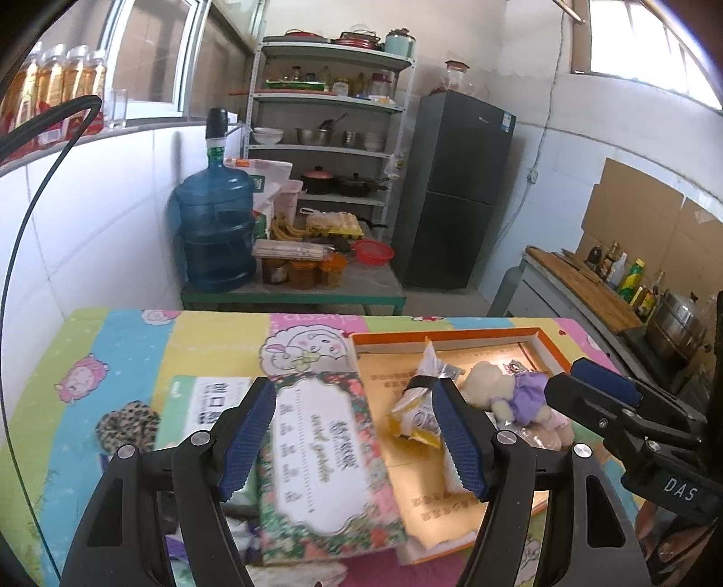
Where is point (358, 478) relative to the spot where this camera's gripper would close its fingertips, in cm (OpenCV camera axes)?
(0.1, 6.8, 1.6)

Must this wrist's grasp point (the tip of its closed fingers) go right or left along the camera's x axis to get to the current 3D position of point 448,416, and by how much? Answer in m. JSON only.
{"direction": "right", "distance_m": 0.035}

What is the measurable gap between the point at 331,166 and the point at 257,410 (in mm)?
2134

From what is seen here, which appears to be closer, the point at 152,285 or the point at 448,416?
the point at 448,416

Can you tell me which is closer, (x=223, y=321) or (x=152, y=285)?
(x=223, y=321)

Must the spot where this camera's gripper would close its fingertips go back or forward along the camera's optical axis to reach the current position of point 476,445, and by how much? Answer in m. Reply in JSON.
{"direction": "back", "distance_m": 0.058}

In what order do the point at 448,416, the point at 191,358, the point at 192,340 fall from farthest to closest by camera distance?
the point at 192,340 → the point at 191,358 → the point at 448,416

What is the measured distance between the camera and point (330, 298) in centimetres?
95.3

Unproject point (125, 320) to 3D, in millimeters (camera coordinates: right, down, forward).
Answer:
(-322, 16, 291)

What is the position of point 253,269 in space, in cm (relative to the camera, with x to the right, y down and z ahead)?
(-36.4, -14.1, 93.6)

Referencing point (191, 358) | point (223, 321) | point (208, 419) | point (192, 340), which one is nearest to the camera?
point (208, 419)

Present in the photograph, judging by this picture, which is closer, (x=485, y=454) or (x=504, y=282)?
(x=485, y=454)

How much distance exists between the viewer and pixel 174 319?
314 mm

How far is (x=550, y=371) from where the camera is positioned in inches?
12.97

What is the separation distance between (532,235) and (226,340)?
6.485ft

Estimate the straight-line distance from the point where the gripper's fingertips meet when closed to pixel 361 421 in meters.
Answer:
0.071

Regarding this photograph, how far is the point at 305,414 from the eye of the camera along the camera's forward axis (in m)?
0.180

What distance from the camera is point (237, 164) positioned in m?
0.974

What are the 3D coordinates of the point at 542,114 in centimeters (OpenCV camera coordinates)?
(131.4, -137.7, 127.5)

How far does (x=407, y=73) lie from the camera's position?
145.7 cm

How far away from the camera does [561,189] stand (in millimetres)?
1297

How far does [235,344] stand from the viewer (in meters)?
0.303

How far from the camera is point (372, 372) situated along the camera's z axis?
295mm

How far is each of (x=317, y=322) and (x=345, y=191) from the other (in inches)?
66.53

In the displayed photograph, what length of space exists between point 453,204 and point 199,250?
1.590 m

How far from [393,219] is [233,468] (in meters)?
2.308

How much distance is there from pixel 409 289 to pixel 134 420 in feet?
6.720
